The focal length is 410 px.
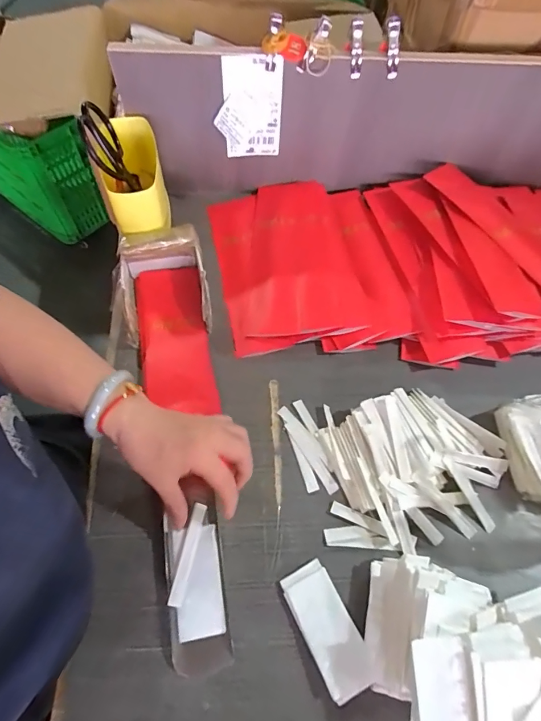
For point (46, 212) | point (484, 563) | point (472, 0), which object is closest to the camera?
point (484, 563)

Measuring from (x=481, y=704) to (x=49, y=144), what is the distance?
1410 mm

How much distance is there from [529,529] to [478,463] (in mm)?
87

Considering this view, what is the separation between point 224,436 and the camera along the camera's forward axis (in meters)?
0.387

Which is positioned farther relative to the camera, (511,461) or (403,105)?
(403,105)

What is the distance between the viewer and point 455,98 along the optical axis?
55.4 centimetres

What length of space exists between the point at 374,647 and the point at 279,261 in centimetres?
45.0

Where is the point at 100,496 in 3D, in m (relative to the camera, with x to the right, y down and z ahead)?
(-0.182, 0.146, 0.436)

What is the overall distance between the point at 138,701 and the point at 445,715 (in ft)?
0.838

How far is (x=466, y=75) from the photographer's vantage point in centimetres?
52.6

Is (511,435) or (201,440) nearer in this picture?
(201,440)

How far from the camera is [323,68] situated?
502mm

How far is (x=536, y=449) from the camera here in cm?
43.6

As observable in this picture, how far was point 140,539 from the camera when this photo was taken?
426 mm

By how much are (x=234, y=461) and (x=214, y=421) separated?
4.4cm

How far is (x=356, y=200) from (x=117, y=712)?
0.682 metres

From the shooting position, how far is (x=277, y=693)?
1.200ft

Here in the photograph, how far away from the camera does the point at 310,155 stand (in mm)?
611

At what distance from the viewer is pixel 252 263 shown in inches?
22.53

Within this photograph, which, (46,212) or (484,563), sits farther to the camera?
(46,212)

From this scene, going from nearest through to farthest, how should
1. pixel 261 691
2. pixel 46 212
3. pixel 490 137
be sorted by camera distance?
pixel 261 691 → pixel 490 137 → pixel 46 212

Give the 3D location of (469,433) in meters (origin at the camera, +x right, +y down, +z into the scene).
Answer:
(0.234, 0.086, 0.477)

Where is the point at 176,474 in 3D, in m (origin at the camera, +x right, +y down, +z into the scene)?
(-0.085, 0.104, 0.371)
